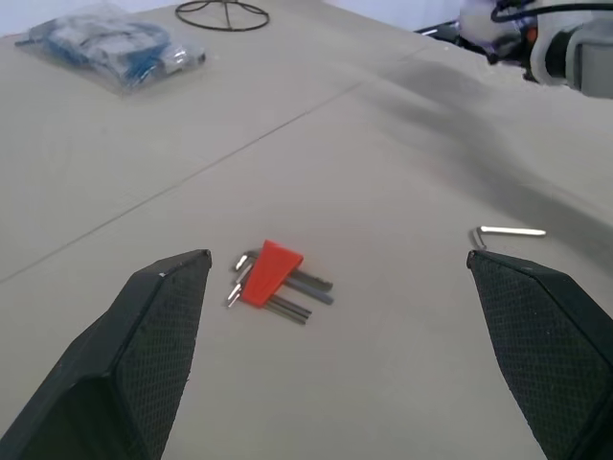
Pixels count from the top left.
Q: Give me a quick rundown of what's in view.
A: A pale tabletop with a small set of metal tools in the middle and a single bent one off to the right, between two dark textured gripper fingers. A clear plastic bag with bluish contents and a black wire ring sit towards the back. Part of some equipment with a black cable shows at the top right.
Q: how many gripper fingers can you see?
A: two
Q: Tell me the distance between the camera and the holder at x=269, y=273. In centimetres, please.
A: 25.0 cm.
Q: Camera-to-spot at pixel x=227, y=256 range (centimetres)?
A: 26.2 cm.
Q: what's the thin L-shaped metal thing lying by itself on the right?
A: a hex key (Allen key)
